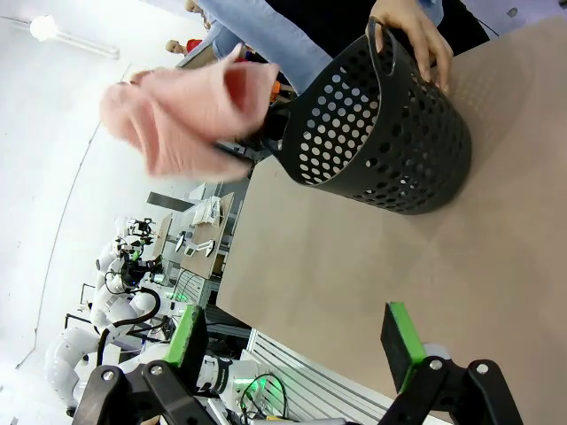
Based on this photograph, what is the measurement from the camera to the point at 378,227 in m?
0.558

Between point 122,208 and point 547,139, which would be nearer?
point 547,139

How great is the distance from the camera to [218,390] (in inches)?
37.17

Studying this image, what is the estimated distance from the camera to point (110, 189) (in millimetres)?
3163

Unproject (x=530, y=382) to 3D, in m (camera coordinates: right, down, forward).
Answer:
(0.265, 0.176, 0.238)

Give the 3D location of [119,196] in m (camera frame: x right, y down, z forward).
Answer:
(-1.830, -0.250, 3.208)

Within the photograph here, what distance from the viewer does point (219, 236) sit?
203.2 centimetres

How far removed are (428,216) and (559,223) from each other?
0.702 ft

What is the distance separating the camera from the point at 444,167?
0.378 metres

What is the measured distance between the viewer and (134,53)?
10.537ft

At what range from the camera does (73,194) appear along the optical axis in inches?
116.53

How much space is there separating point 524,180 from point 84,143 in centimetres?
381.5

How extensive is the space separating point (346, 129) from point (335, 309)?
1.082 feet

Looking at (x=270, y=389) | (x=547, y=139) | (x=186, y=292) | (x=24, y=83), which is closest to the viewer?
(x=547, y=139)

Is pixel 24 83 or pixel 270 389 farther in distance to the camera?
pixel 24 83

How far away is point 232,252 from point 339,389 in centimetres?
67.0

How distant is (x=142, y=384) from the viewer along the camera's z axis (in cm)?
9.6

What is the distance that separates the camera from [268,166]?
45.67 inches

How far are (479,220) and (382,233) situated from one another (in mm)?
193

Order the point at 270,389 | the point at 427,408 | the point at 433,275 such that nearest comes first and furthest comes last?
the point at 427,408 < the point at 433,275 < the point at 270,389

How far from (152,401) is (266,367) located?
3.307 feet

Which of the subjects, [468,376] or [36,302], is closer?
[468,376]

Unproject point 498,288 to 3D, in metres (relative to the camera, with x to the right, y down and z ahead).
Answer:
(0.258, 0.084, 0.322)
